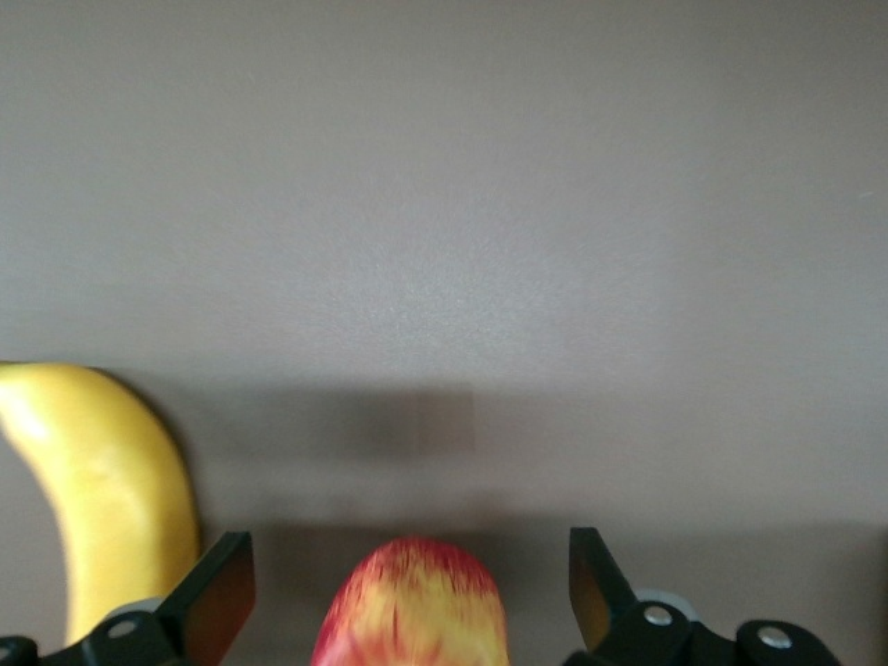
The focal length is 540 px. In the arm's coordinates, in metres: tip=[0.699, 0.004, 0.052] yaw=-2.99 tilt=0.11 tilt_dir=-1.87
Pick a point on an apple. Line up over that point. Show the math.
Apple: pixel (412, 616)
Spot straight below the gripper: (417, 491)
Error right in the picture ≈ -0.001 m
Error up in the picture ≈ -0.028 m
Picture right, in the arm's axes = (cos(yaw), sin(yaw)) = (cos(-2.99), sin(-2.99)) = (-0.989, -0.151)
Picture up, in the arm's axes = (-sin(yaw), cos(yaw)) = (0.151, -0.989)
Move = error right × picture right + error up × picture up = -0.001 × (-0.989, -0.151) + (-0.028) × (0.151, -0.989) = (-0.003, 0.028) m
Goal = tip + move = (0.699, 0.004) + (-0.003, 0.028) = (0.696, 0.032) m
Distance to move = √((-0.003)² + 0.028²) = 0.028 m
Lined up before moving (within 0.02 m)? 0.028 ≥ 0.02, so no
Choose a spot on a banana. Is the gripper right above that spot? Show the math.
Banana: pixel (106, 486)
Spot straight below the gripper: (417, 491)
Error right in the picture ≈ -0.109 m
Error up in the picture ≈ 0.012 m
Picture right, in the arm's axes = (cos(yaw), sin(yaw)) = (cos(-2.99), sin(-2.99)) = (-0.989, -0.151)
Picture up, in the arm's axes = (-sin(yaw), cos(yaw)) = (0.151, -0.989)
Move = error right × picture right + error up × picture up = -0.109 × (-0.989, -0.151) + 0.012 × (0.151, -0.989) = (0.110, 0.005) m
Goal = tip + move = (0.699, 0.004) + (0.110, 0.005) = (0.809, 0.009) m
Distance to move = √(0.110² + 0.005²) = 0.110 m
Lined up (within 0.02 m)? 0.110 ≥ 0.02, so no
